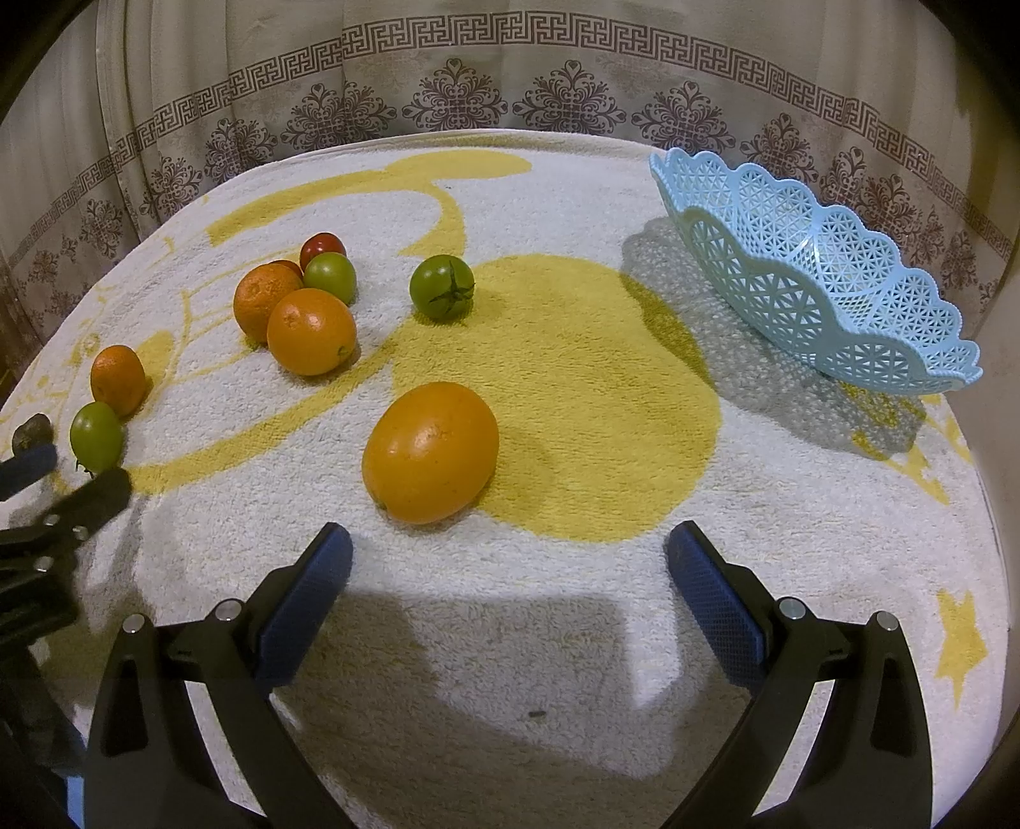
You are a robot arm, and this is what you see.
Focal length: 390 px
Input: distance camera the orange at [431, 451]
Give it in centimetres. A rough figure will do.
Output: 10 centimetres
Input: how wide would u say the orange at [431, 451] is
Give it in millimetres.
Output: 35 millimetres
